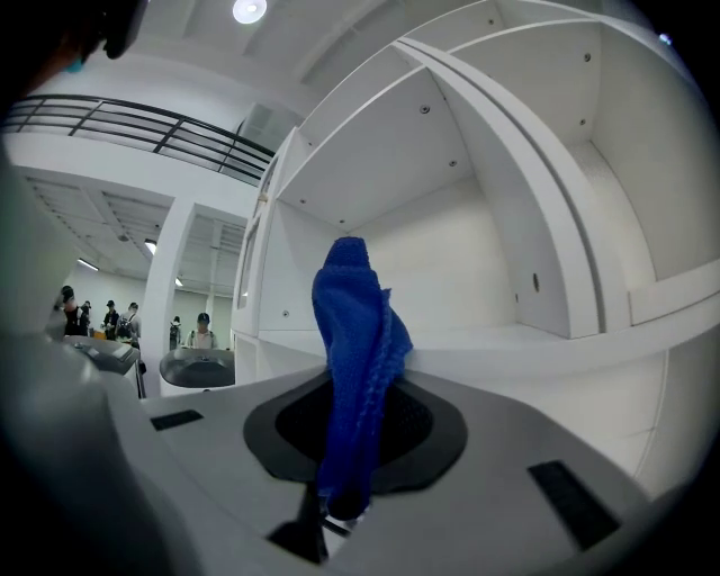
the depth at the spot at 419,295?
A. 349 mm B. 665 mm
A.
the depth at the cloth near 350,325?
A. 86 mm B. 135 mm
A.
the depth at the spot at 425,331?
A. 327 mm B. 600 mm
A.
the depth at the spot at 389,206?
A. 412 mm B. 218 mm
A.
